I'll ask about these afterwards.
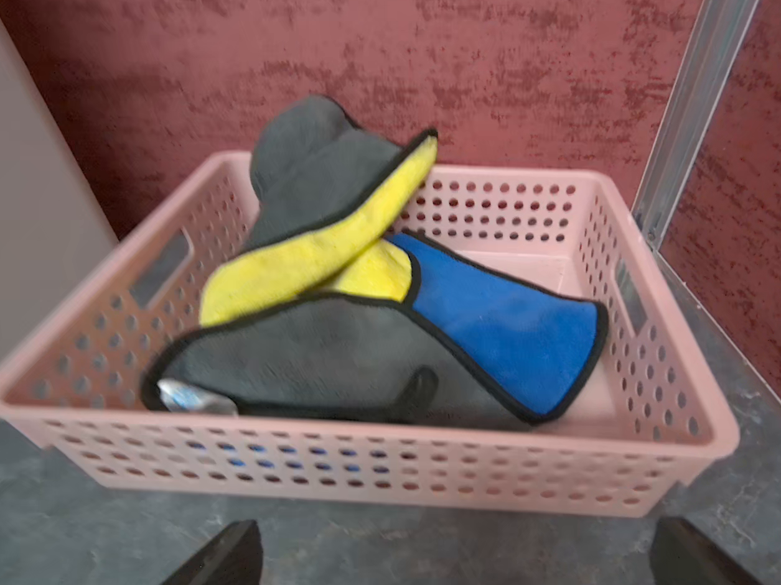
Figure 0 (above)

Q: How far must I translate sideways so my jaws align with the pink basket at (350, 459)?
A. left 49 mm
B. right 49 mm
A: A
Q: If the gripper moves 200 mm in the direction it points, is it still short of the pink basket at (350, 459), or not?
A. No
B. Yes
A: A
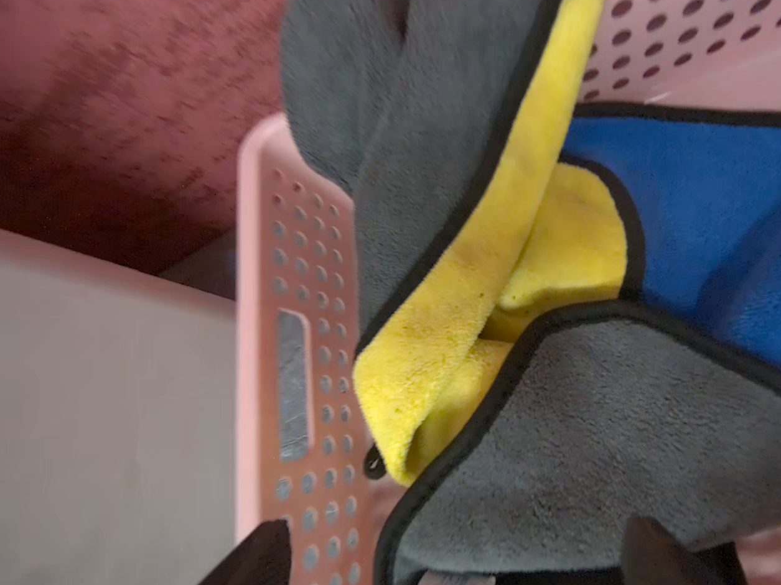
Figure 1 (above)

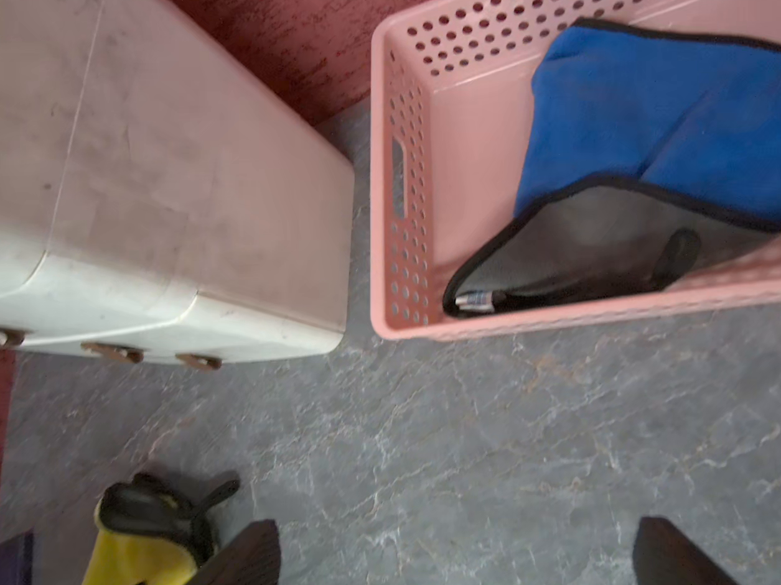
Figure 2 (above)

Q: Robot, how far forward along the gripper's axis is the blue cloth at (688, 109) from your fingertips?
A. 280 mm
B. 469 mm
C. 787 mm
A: A
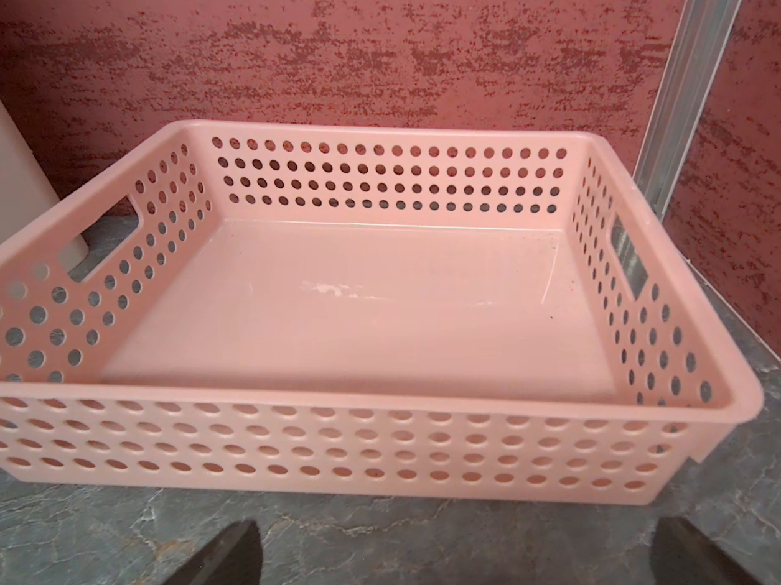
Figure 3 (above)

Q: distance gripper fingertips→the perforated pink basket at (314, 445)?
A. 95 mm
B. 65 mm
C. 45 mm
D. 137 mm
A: A
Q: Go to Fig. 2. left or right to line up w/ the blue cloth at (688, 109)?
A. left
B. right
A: B
